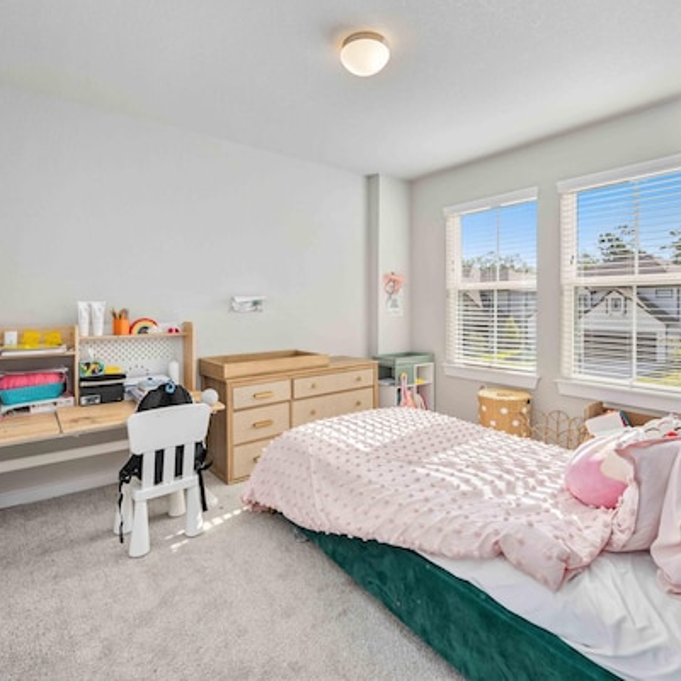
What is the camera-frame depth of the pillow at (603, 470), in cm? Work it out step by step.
Edges: (599, 436), (599, 508)
Real size across the view: about 27.2 cm
Apparent size = 508 - 436 = 72 px
Focal length: about 450 px
Distance from the camera = focal length * real size / apparent size = 450 * 27.2 / 72 = 170.0 cm
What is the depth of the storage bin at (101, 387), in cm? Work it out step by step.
Edges: (78, 391), (125, 387)
Real size across the view: about 29.9 cm
Apparent size = sqrt((125 - 78)^2 + (391 - 387)^2) = 47 px
Distance from the camera = focal length * real size / apparent size = 450 * 29.9 / 47 = 286.3 cm
